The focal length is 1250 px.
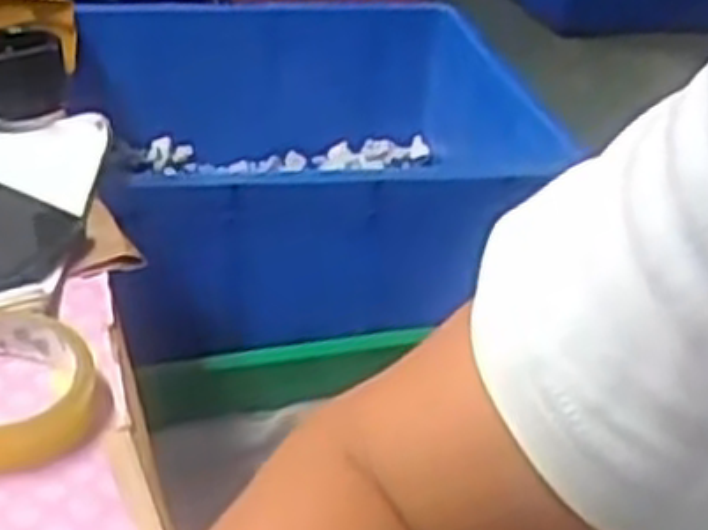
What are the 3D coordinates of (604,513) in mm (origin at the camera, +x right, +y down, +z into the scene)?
(62, 61, 319)

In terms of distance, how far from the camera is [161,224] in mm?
1071

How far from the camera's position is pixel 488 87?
157.9cm

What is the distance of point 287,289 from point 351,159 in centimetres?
47.6

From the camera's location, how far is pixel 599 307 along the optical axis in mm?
305

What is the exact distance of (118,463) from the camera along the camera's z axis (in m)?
0.508

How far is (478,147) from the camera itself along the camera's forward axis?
1.603 m

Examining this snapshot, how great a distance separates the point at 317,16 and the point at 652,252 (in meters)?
1.272

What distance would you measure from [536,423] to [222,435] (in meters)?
0.689

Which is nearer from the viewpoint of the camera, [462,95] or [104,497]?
[104,497]

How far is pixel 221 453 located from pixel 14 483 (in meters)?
0.498

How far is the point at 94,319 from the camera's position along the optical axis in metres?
0.591

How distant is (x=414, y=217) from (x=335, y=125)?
0.445m

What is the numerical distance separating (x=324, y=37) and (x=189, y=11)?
17.3 centimetres

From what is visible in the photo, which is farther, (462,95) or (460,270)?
(462,95)

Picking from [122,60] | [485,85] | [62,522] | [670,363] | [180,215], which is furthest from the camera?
[485,85]

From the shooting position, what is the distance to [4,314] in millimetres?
558

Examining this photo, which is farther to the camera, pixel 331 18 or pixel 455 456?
pixel 331 18

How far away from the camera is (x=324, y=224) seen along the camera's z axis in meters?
1.158

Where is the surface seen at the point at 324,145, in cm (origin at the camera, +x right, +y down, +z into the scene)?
(-3.8, -15.6, 161.6)

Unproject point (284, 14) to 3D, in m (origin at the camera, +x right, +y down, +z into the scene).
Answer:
(-0.086, -0.309, 1.527)

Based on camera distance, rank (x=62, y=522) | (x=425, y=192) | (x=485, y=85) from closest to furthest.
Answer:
(x=62, y=522)
(x=425, y=192)
(x=485, y=85)

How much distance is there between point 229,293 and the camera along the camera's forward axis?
3.779 ft
